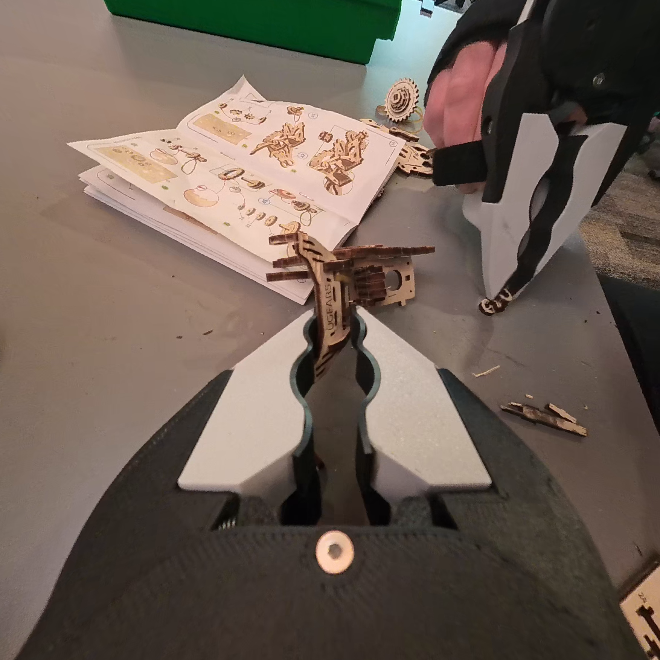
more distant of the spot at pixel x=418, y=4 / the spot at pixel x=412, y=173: the spot at pixel x=418, y=4
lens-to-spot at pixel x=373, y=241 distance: 23.1 cm
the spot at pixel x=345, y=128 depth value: 26.0 cm
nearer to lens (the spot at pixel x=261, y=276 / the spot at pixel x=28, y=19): the spot at pixel x=261, y=276
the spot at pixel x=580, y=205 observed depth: 17.6 cm
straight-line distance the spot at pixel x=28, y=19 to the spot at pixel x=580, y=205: 47.1 cm
